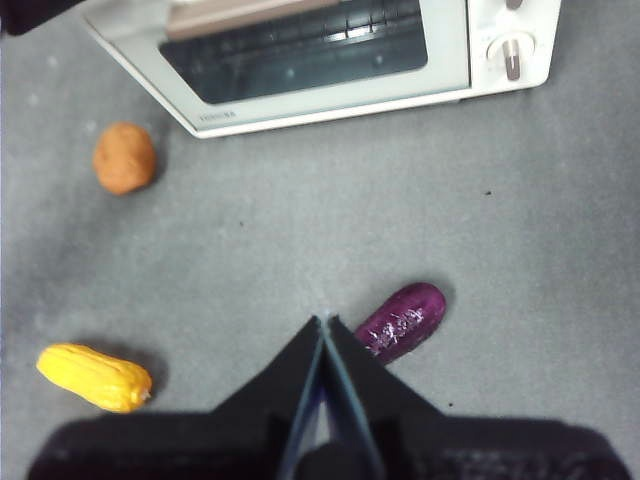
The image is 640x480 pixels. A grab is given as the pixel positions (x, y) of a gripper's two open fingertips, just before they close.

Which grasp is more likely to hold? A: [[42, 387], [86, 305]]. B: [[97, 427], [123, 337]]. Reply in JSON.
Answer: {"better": "B", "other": "off_balance"}

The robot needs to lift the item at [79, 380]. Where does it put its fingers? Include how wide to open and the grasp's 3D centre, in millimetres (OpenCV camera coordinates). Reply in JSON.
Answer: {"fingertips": [[88, 407], [115, 343]], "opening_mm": 62, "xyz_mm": [-219, 132, 438]}

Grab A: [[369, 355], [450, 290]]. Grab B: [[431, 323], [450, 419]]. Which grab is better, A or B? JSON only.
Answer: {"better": "A", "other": "finger_hits_object"}

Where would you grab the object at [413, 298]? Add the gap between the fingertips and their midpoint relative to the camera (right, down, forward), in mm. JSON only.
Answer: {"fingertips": [[383, 295], [437, 351]], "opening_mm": 63, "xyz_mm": [67, 69, 371]}

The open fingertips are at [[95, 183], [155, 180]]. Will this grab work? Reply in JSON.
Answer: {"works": true}

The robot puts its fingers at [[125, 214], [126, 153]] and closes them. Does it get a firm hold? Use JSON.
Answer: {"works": false, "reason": "finger_hits_object"}

